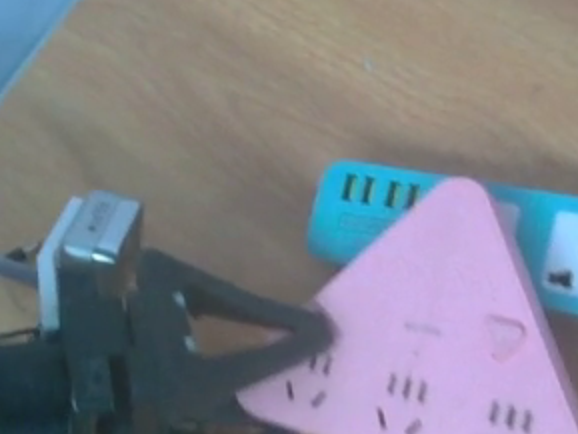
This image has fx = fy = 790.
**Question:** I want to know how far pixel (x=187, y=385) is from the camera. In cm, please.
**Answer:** 26.8cm

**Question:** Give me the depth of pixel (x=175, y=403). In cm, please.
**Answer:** 26.4cm

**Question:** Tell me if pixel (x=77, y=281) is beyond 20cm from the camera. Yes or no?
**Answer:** yes

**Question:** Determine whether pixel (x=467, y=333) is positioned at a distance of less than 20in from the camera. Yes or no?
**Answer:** yes

